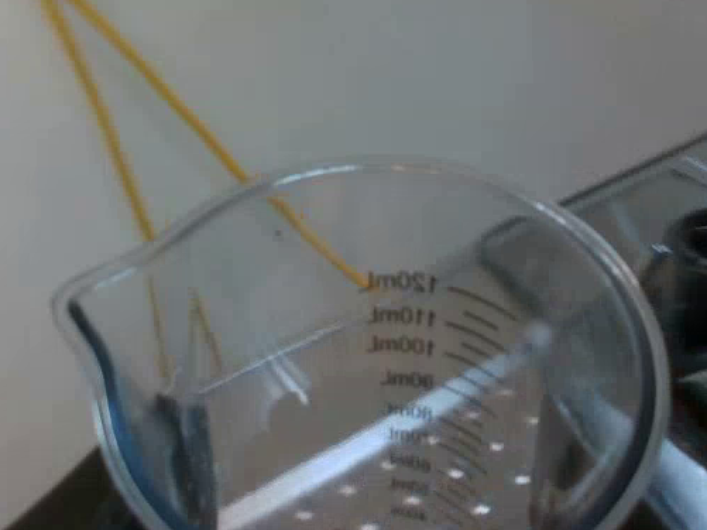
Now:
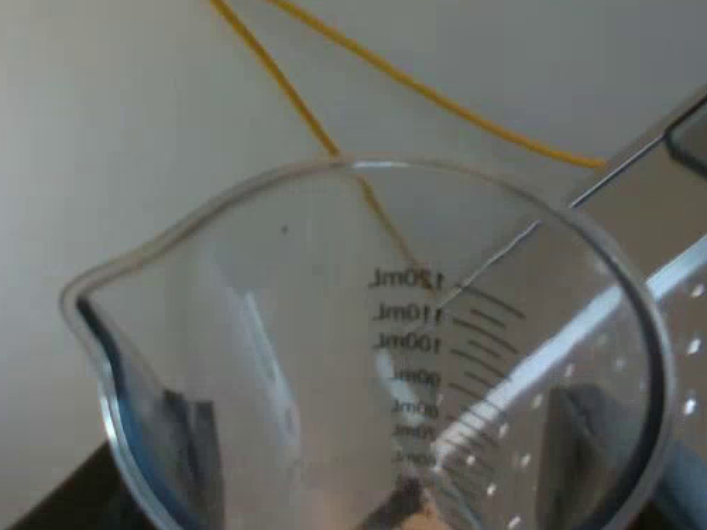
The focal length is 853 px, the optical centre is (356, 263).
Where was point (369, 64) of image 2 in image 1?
[206, 145]
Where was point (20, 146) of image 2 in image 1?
out of view
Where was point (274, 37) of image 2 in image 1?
[116, 89]
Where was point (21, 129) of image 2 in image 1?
out of view
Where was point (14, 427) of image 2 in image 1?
out of view
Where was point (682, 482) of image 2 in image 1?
on the gripper
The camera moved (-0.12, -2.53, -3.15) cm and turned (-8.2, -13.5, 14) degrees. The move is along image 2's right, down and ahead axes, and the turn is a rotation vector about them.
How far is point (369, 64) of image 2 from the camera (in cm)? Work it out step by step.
Match in image 1: (206, 145)
Lens distortion: small
Without the rotation = (206, 145) rotated by (8.2, 13.5, -14) degrees = (366, 37)
Shift in y = 37 - 64 = -27 px
Pixels from centre = 37 - 263 = -226 px
Depth = (focal length × move down - pixels from centre × move ahead) / shift = (853 × (-2.53) - (-226) × (-3.15)) / (-27) = (-2158.09 - 711.9) / (-27) = -2869.99 / (-27) = 106.3 cm
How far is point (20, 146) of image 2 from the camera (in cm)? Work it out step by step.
Match in image 1: out of view, so can't triangulate
Depth by eye ≈ 94.1 cm
